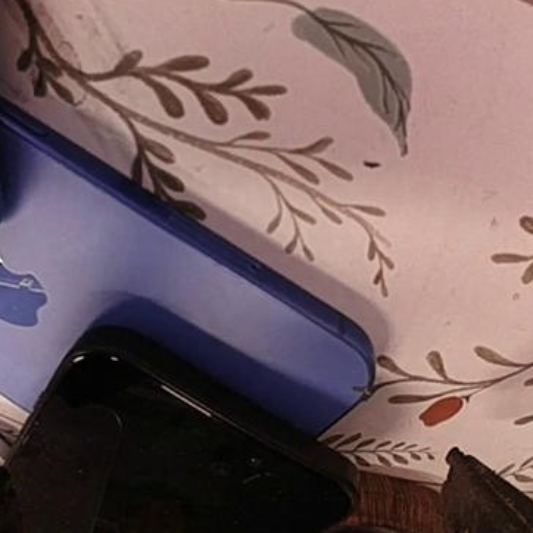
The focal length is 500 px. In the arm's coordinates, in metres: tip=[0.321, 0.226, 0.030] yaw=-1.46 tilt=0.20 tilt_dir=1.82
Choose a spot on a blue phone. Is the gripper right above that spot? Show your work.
Blue phone: pixel (90, 251)
Where the gripper would land: (239, 458)
Error right in the image ~ -0.028 m
Error up in the image ~ 0.047 m
Image right, in the arm's axes = (cos(yaw), sin(yaw)) = (cos(-1.46), sin(-1.46)) = (0.111, -0.994)
Image up, in the arm's axes = (-sin(yaw), cos(yaw)) = (0.994, 0.111)
Move = error right * image right + error up * image up = -0.028 * (0.111, -0.994) + 0.047 * (0.994, 0.111) = (0.044, 0.033) m
Goal = tip + move = (0.321, 0.226) + (0.044, 0.033) = (0.365, 0.259) m
Length of the move = sqrt(0.044**2 + 0.033**2) = 0.055 m
Lined up (within 0.02 m)? 0.055 >= 0.02, so no
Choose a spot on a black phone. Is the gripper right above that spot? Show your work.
Black phone: pixel (158, 485)
Where the gripper would land: (239, 458)
Error right in the image ~ -0.021 m
Error up in the image ~ -0.017 m
Image right, in the arm's axes = (cos(yaw), sin(yaw)) = (cos(-1.46), sin(-1.46)) = (0.111, -0.994)
Image up, in the arm's axes = (-sin(yaw), cos(yaw)) = (0.994, 0.111)
Move = error right * image right + error up * image up = -0.021 * (0.111, -0.994) + (-0.017) * (0.994, 0.111) = (-0.019, 0.019) m
Goal = tip + move = (0.321, 0.226) + (-0.019, 0.019) = (0.302, 0.245) m
Length of the move = sqrt((-0.019)**2 + 0.019**2) = 0.027 m
Lined up (within 0.02 m)? 0.027 >= 0.02, so no
